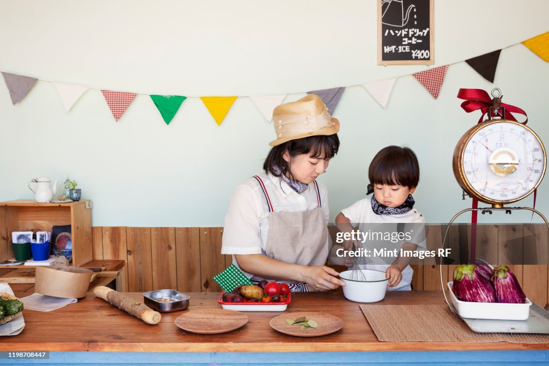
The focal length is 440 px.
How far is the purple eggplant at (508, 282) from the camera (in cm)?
151.2
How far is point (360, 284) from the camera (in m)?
1.812
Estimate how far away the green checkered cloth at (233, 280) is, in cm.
195.0
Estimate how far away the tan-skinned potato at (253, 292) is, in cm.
173.8
